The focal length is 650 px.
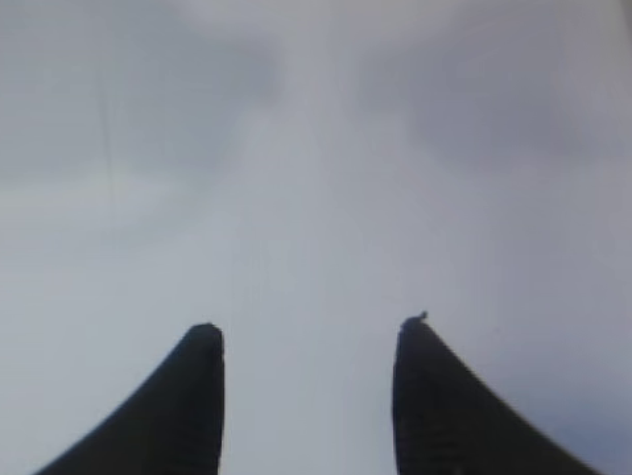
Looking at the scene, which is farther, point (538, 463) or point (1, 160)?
point (1, 160)

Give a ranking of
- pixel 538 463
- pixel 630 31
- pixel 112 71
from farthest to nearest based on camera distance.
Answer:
pixel 630 31 > pixel 112 71 > pixel 538 463

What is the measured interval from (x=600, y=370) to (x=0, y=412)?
0.227 m

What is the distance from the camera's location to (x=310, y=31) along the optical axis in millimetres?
222

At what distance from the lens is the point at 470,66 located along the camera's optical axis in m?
0.232

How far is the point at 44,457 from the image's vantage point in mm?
241

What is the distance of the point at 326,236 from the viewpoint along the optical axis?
23.8cm

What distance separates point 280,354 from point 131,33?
126 millimetres

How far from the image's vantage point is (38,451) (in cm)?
24.1

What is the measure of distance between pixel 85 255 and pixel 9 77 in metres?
0.065

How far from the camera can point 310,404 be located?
9.87 inches

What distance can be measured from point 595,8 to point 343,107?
98 millimetres

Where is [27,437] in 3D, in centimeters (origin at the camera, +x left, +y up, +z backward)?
(10.5, -7.2, -23.9)

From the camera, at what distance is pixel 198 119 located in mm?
223

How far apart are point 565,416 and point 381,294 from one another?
9.1cm

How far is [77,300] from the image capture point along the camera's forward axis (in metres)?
0.231

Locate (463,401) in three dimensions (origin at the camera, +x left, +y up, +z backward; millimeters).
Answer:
(-20, -22, -92)

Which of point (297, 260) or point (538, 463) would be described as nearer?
point (538, 463)

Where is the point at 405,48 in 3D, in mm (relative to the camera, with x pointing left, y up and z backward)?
(-32, 67, -228)

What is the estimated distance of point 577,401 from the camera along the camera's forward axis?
0.871 feet

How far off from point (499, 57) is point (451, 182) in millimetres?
48

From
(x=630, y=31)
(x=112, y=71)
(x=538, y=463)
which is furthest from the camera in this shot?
(x=630, y=31)

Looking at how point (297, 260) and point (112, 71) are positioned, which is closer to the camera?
point (112, 71)
